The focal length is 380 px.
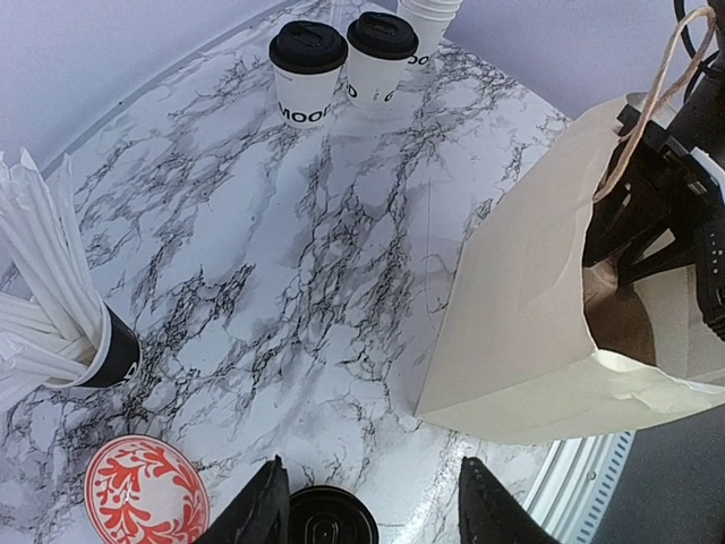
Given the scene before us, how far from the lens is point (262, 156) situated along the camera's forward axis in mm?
437

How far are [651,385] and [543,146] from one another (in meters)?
0.510

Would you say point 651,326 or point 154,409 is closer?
point 651,326

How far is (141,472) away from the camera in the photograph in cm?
27.5

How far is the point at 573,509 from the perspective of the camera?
347mm

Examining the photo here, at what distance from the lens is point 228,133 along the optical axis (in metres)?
0.442

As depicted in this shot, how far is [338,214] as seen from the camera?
426mm

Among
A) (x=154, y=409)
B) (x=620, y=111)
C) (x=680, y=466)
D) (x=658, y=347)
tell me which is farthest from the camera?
(x=680, y=466)

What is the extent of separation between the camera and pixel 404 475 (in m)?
0.335

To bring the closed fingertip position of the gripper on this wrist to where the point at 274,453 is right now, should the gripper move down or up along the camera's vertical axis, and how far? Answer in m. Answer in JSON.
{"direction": "down", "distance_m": 0.108}

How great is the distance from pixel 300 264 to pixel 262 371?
11.7cm

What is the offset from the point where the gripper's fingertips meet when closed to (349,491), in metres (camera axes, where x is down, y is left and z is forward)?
(0.146, 0.020, 0.229)

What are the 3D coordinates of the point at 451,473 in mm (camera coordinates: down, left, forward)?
(193, -82, 343)

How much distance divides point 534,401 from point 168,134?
497 millimetres

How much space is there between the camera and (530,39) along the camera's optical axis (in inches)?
22.81

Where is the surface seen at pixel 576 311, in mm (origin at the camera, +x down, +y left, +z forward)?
(14, -91, 151)

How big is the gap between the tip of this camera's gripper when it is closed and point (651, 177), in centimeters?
20.0

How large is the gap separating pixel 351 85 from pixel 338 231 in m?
0.209

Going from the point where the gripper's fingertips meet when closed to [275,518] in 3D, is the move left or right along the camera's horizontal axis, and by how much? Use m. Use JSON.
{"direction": "left", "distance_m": 0.024}

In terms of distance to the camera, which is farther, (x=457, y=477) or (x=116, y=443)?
(x=457, y=477)

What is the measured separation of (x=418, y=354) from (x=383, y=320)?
0.164ft

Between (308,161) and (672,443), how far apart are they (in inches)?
25.26

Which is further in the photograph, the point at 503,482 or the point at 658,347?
the point at 503,482

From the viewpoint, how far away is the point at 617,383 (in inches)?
5.36

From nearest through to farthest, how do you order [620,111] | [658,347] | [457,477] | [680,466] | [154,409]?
[620,111] < [658,347] < [154,409] < [457,477] < [680,466]

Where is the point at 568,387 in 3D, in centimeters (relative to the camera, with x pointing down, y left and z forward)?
(5.1, -9.4, 15.9)

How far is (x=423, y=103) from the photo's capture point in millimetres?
522
